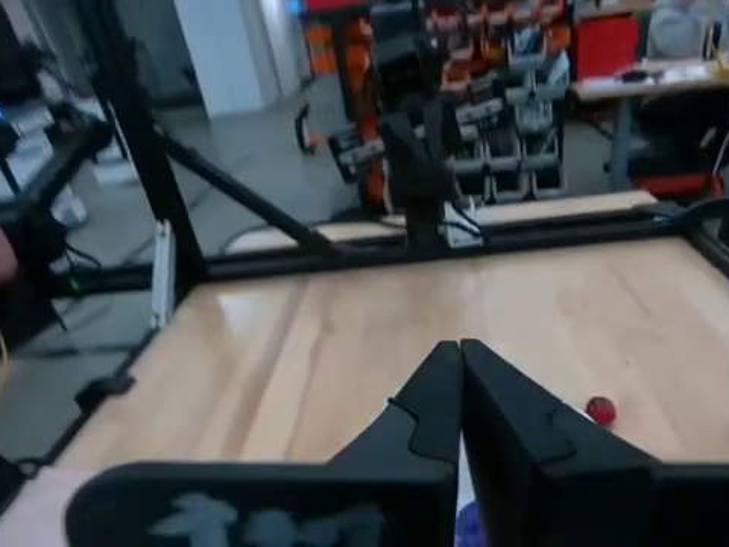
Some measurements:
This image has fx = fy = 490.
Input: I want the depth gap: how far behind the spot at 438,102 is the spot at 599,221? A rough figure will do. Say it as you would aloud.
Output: Two hundred thirty-seven millimetres
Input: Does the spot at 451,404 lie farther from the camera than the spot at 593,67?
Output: Nope
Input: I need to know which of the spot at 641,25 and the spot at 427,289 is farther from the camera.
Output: The spot at 641,25
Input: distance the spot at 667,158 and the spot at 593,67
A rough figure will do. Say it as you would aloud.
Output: Seven hundred twenty millimetres
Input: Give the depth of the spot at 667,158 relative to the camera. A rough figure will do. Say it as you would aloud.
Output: Two thousand four hundred twenty-four millimetres
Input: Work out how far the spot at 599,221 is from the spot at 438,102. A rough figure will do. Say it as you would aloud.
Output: Three hundred seventy-nine millimetres
